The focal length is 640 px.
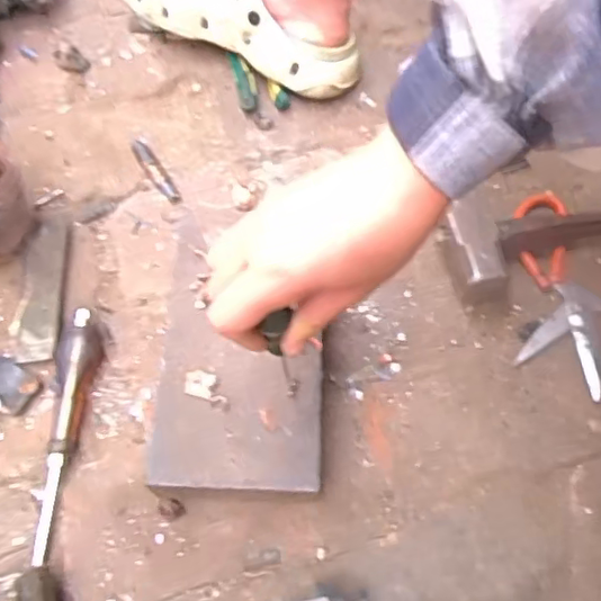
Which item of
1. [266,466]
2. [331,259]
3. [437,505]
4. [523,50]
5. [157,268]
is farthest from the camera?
[157,268]

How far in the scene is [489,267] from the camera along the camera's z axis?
1.767 feet

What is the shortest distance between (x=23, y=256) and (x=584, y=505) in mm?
505

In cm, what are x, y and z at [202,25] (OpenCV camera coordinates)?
(-9.5, -26.7, 62.1)

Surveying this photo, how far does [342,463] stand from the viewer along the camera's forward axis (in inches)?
19.80

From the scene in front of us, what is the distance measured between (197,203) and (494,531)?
379 millimetres

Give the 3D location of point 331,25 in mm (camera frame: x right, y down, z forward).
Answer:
(29, -259, 602)

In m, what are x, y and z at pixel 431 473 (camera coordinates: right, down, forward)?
(0.102, 0.135, 0.500)

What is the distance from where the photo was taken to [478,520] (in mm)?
493

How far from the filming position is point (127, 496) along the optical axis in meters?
0.48

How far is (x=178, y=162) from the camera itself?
61.8 centimetres

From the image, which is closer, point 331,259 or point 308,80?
point 331,259

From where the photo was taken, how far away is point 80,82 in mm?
641

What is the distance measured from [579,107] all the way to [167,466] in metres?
0.33

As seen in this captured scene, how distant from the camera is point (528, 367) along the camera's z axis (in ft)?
1.77

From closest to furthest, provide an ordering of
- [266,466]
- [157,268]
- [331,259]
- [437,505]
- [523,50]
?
[523,50] → [331,259] → [266,466] → [437,505] → [157,268]

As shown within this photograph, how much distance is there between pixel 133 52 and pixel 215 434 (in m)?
0.42

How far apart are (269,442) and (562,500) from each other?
9.49 inches

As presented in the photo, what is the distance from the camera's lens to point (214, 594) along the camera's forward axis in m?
0.46

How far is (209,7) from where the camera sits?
1.972ft

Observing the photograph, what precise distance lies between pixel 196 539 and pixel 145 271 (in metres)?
0.23

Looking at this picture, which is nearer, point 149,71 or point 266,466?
point 266,466

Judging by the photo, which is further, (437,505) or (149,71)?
(149,71)
